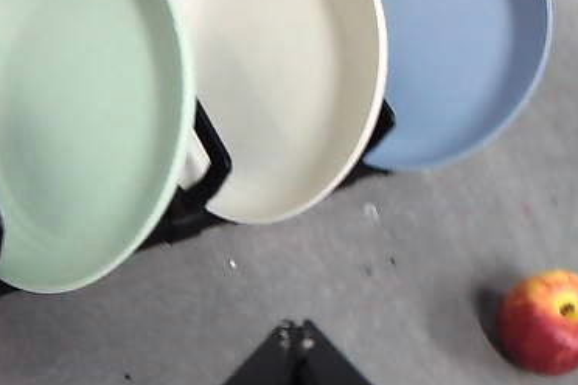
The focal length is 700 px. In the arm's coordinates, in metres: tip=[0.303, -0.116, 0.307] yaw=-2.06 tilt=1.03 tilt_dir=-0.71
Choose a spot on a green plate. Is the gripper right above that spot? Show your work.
Green plate: at (61, 61)
Going straight down, the gripper lands: below the picture
Gap right in the picture: about -0.074 m
Gap up in the picture: about 0.251 m
Picture right, in the arm's axes = (cos(yaw), sin(yaw)) = (cos(-2.06), sin(-2.06)) = (-0.470, -0.883)
Picture up, in the arm's axes = (-sin(yaw), cos(yaw)) = (0.883, -0.470)
Move = gap right * picture right + gap up * picture up = -0.074 * (-0.470, -0.883) + 0.251 * (0.883, -0.470) = (0.256, -0.053) m
Target = tip + move = (0.303, -0.116) + (0.256, -0.053) = (0.559, -0.169) m
Length of the move = sqrt(0.256^2 + (-0.053)^2) = 0.261 m
Lined up (within 0.02 m)? 0.261 >= 0.02, so no
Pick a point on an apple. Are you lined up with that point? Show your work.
Apple: at (555, 326)
Going straight down, the gripper lands: below the picture
Gap right in the picture: about 0.275 m
Gap up in the picture: about 0.160 m
Picture right, in the arm's axes = (cos(yaw), sin(yaw)) = (cos(-2.06), sin(-2.06)) = (-0.470, -0.883)
Picture up, in the arm's axes = (-sin(yaw), cos(yaw)) = (0.883, -0.470)
Move = gap right * picture right + gap up * picture up = 0.275 * (-0.470, -0.883) + 0.160 * (0.883, -0.470) = (0.012, -0.318) m
Target = tip + move = (0.303, -0.116) + (0.012, -0.318) = (0.315, -0.434) m
Length of the move = sqrt(0.012^2 + (-0.318)^2) = 0.318 m
Lined up (within 0.02 m)? 0.318 >= 0.02, so no
